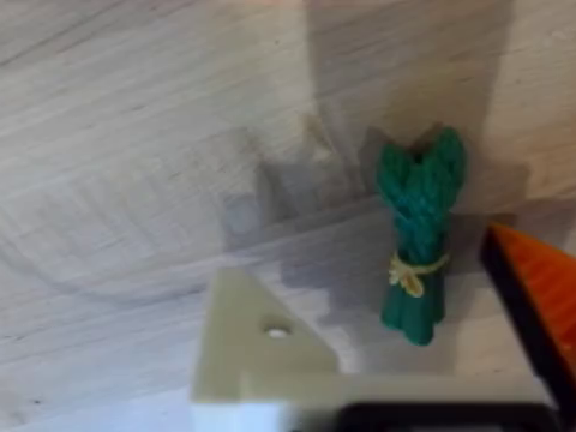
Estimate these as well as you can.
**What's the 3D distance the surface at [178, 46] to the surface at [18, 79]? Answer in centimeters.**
Roughly 6.0 cm

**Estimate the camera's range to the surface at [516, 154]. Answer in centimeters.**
Roughly 17.8 cm

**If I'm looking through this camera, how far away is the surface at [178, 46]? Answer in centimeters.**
Roughly 15.5 cm

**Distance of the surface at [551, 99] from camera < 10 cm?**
No

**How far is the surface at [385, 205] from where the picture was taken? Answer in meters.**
Roughly 0.191 m

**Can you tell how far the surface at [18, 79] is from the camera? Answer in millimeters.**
Roughly 162 mm

